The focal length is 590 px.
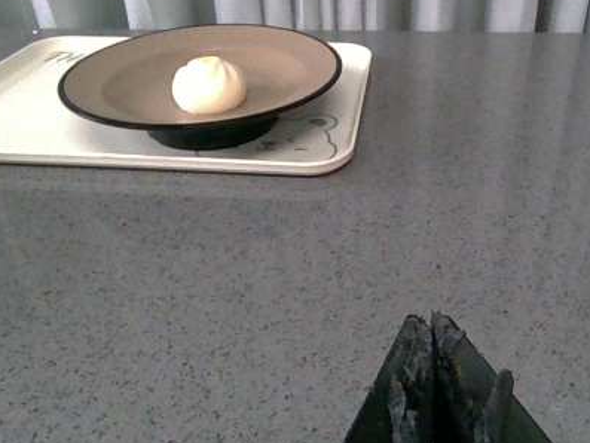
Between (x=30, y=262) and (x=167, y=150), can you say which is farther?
(x=167, y=150)

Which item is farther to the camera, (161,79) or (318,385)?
(161,79)

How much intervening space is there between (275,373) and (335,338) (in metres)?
0.04

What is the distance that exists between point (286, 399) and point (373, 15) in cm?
55.5

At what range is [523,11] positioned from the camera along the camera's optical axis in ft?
2.22

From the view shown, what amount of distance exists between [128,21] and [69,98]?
0.39 m

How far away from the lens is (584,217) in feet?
1.22

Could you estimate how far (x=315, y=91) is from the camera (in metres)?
0.44

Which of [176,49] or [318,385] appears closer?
[318,385]

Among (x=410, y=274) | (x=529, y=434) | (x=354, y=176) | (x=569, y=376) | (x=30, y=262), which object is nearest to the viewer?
(x=529, y=434)

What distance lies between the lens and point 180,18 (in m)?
0.76

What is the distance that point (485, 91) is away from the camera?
55.3 cm

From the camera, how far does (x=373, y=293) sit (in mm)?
327

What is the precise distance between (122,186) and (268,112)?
0.12m

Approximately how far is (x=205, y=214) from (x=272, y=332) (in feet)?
0.40

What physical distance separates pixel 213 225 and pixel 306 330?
0.379 feet

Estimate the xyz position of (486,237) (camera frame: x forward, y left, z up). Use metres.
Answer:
(0.361, -0.120, -0.010)

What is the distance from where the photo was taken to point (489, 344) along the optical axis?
289 millimetres

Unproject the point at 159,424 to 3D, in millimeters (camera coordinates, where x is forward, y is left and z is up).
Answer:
(268, 58, -88)

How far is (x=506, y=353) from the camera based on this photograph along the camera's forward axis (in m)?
0.28

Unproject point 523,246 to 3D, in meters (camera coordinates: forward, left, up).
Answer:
(0.351, -0.141, -0.015)

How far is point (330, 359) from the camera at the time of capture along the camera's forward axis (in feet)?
0.95

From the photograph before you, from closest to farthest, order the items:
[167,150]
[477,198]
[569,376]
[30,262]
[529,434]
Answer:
[529,434], [569,376], [30,262], [477,198], [167,150]
